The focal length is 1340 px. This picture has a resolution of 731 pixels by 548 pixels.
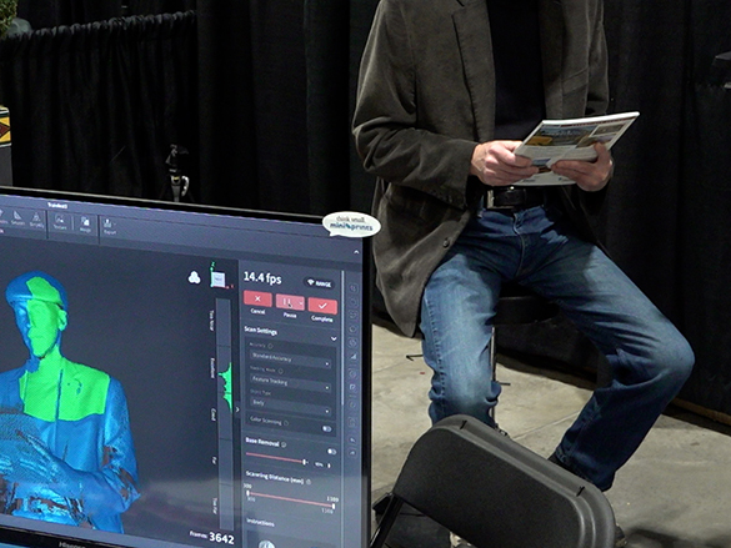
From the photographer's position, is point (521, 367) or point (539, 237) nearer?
point (539, 237)

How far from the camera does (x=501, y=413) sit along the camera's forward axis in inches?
165

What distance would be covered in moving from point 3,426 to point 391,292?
4.90ft

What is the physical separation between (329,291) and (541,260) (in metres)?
1.60

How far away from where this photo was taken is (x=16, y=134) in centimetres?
492

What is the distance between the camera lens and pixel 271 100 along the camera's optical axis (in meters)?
5.29

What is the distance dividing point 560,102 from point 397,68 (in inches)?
15.1

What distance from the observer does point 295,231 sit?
4.85 ft

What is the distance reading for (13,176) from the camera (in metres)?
4.86

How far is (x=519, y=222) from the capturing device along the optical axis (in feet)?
9.82

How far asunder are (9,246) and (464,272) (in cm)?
150

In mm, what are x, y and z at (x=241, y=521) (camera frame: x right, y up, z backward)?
(-144, -288, -1567)

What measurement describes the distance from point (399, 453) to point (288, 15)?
6.59ft

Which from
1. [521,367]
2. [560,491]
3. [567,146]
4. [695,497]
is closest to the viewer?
[560,491]

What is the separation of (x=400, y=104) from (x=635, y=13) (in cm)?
123

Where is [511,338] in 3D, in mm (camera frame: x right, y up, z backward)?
(501, -223, -4584)

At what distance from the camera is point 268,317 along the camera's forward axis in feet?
4.95

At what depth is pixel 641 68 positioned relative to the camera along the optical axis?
3.95 m

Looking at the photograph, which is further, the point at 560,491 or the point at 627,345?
the point at 627,345

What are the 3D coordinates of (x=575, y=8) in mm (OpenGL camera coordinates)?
(481, 610, -3051)

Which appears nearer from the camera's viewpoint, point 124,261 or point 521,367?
point 124,261

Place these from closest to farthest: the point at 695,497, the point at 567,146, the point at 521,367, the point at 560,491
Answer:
1. the point at 560,491
2. the point at 567,146
3. the point at 695,497
4. the point at 521,367

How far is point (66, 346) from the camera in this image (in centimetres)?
159
